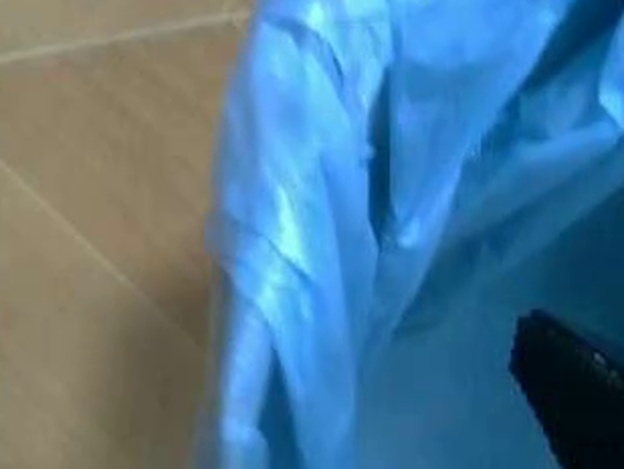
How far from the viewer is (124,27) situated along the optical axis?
41.4 centimetres

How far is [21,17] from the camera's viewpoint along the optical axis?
0.407 metres

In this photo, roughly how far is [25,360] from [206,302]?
0.104 metres

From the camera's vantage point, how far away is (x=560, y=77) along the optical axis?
0.199 m

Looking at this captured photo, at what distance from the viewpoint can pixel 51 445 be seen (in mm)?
325

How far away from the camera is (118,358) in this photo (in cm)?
34.6

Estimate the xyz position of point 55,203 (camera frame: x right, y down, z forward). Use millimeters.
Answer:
(-152, -15, 371)

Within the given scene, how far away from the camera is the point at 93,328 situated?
34.9cm

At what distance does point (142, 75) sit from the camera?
0.404m

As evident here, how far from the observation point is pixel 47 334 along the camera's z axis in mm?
345

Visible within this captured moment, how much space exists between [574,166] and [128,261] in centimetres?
24.2

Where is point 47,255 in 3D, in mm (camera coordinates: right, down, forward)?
(-153, 8, 360)

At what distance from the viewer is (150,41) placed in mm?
412

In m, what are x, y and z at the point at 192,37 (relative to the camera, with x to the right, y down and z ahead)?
(-0.076, -0.093, 0.418)
